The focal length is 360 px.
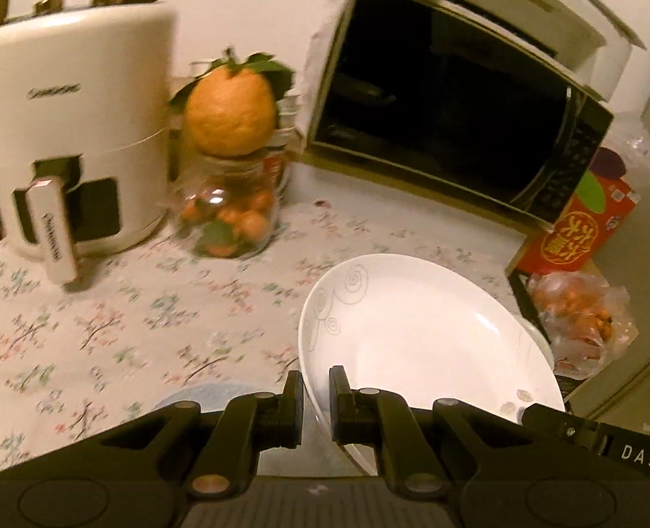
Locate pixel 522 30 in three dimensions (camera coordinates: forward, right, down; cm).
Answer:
(42.1, 31.6, -38.2)

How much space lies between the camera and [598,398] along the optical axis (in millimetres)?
698

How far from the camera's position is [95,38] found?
0.225 m

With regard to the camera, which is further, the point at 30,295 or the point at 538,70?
the point at 538,70

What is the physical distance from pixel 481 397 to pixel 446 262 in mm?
410

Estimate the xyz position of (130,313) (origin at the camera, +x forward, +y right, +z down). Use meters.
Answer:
(0.331, -0.201, 0.048)

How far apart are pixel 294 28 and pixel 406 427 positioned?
66.6 centimetres

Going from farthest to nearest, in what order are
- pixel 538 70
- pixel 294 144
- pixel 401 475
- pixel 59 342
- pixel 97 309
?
pixel 294 144, pixel 538 70, pixel 97 309, pixel 59 342, pixel 401 475

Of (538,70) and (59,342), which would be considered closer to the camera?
(59,342)

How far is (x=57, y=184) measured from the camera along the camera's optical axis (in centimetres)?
24.6

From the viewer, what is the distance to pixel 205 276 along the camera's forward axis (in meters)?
0.397

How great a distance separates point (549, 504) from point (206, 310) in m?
0.360

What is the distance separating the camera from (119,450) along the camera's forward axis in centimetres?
6.0

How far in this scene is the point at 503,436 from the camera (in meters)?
0.073

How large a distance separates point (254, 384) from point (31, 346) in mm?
237

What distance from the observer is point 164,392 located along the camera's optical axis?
283 mm

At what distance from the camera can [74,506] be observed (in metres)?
0.040

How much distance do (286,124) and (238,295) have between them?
0.800 ft

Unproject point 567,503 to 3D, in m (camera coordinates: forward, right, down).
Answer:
(0.042, 0.044, 0.041)

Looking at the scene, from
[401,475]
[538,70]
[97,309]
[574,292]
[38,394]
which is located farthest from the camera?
[574,292]

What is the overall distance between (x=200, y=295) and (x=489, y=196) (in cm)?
45.2

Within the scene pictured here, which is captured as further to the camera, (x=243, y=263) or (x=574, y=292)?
(x=574, y=292)

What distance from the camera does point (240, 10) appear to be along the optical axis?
0.516 m
